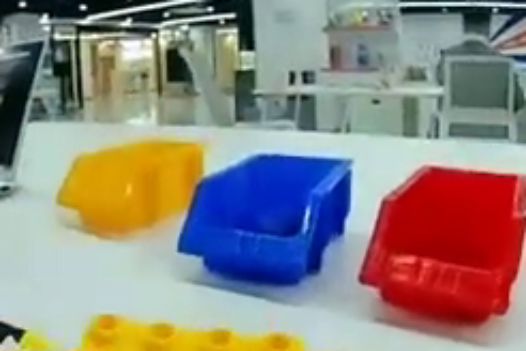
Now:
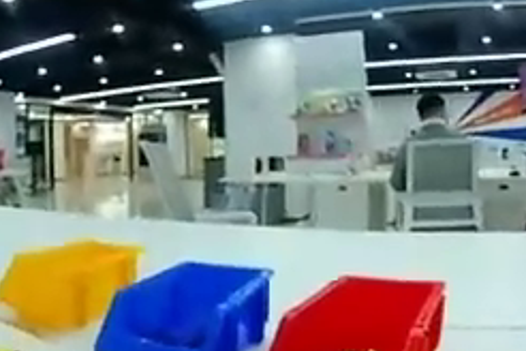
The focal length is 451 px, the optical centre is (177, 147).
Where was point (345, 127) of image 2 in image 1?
[377, 41]
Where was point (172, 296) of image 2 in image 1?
[253, 187]
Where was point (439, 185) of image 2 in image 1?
[475, 102]
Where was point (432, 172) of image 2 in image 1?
[469, 88]
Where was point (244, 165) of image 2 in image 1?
[276, 78]
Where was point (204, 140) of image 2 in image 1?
[233, 54]
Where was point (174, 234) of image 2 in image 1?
[229, 135]
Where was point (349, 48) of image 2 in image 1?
out of view
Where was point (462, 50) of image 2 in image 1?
out of view
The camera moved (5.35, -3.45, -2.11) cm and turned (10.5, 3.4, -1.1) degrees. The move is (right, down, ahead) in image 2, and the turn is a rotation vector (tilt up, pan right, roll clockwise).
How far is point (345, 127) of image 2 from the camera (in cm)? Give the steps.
Same point in image 1: (377, 41)
Lens distortion: too large to triangulate
Estimated depth: about 397.4 cm
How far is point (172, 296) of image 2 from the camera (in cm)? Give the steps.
Same point in image 1: (253, 187)
Lens distortion: too large to triangulate
Estimated depth: about 48.5 cm
